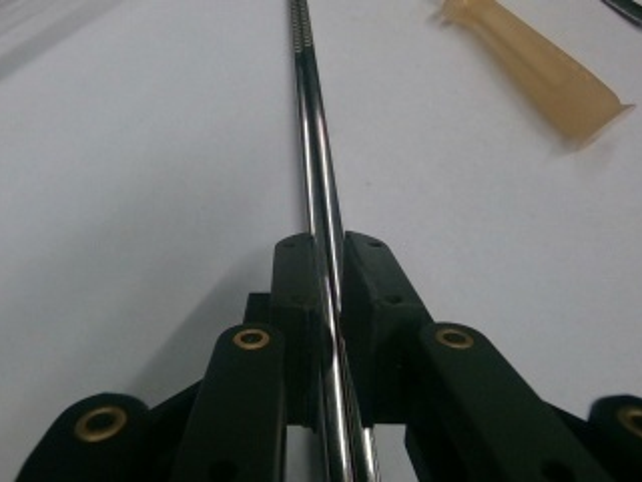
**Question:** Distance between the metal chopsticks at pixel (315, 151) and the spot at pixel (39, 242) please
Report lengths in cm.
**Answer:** 8.9

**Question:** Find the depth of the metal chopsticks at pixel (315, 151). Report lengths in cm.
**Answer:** 14.7

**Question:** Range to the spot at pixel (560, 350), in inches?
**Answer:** 5.3

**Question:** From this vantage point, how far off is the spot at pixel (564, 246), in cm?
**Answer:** 15.0

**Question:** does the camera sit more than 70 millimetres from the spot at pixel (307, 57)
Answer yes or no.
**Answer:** Yes.

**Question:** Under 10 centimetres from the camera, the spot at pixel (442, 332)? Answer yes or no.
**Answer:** Yes.

